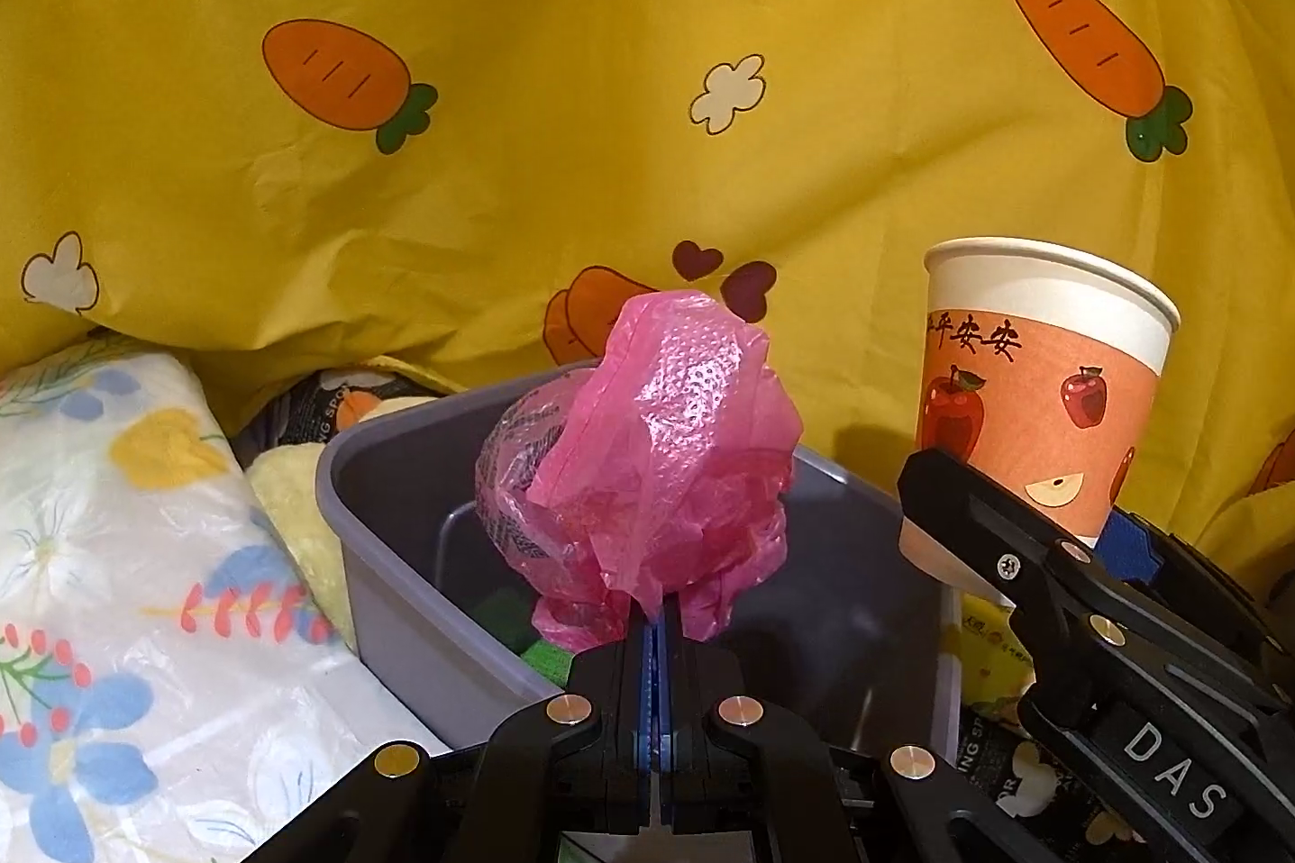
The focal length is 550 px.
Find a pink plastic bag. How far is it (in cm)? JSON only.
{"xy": [639, 477], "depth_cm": 9.4}
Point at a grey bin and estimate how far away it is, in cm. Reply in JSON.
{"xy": [839, 636], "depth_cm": 31.4}
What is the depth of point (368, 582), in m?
0.160
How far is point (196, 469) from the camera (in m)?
0.217
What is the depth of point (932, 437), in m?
0.121
